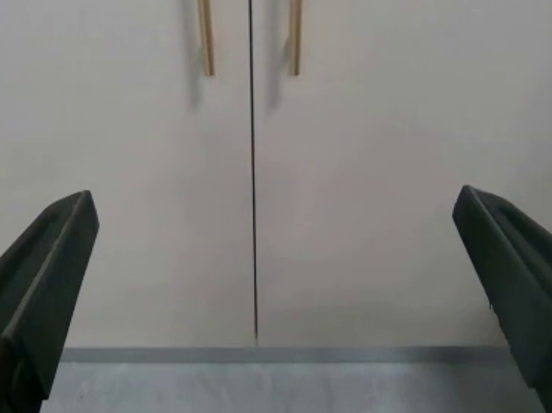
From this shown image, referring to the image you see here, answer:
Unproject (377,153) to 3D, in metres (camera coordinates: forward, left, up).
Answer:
(0.545, -0.110, 0.057)

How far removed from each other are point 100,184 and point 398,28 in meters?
0.355

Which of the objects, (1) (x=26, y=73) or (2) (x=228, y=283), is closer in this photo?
(1) (x=26, y=73)

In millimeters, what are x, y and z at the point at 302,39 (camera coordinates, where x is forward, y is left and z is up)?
(467, -24, 157)

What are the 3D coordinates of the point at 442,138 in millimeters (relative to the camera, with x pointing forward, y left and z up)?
(536, -177, 72)

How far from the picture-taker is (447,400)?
789mm

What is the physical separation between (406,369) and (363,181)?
1.393 ft

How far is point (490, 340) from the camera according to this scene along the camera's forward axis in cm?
74.8

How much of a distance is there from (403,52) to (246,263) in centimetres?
31.7

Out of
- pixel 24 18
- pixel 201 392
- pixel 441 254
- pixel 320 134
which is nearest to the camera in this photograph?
pixel 24 18

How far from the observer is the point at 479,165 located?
558 mm

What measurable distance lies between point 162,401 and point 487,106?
627 mm

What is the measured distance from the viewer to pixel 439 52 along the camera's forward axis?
48.0 cm

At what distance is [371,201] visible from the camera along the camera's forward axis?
1.910 ft

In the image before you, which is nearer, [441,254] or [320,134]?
[320,134]

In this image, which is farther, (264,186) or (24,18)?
(264,186)

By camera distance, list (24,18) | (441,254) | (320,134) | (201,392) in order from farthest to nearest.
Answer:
(201,392)
(441,254)
(320,134)
(24,18)

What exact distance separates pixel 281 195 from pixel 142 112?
18.3 cm

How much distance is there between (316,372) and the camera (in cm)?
81.9

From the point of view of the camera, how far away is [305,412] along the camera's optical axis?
762mm

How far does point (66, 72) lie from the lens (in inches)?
18.56

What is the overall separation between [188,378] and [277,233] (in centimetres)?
34.9

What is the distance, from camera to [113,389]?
2.536 ft
